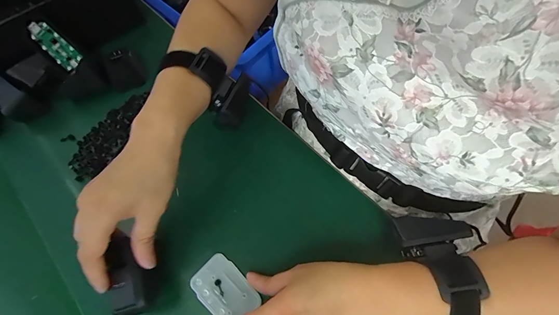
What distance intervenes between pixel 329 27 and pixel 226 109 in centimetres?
16.4

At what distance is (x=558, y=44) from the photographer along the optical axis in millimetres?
129

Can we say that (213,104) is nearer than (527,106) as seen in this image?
No

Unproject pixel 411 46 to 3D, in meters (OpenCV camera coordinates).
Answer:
(0.079, -0.066, 0.173)

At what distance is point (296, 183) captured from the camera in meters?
0.335

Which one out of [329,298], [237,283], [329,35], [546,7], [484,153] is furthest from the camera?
[237,283]

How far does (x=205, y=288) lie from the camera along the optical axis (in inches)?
11.60

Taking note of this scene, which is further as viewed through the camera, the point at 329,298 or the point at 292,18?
the point at 329,298

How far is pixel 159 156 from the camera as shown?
0.254m

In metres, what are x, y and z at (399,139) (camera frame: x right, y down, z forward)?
(0.080, -0.012, 0.193)

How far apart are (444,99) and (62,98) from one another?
45.8cm

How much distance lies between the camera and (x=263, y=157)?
1.103 ft

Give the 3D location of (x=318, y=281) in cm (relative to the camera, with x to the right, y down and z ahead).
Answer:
(3.2, 10.4, 24.3)

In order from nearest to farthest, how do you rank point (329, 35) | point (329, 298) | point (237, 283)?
point (329, 35) < point (329, 298) < point (237, 283)

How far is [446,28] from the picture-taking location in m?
0.144

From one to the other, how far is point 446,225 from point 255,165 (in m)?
0.199

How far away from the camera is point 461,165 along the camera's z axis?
174 mm

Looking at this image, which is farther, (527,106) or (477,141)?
(477,141)

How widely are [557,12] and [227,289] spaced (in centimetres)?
31.0

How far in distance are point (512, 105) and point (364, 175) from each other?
0.180m

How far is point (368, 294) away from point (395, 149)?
119mm

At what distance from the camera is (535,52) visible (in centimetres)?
13.4

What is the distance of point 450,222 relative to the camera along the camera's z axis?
0.865 feet
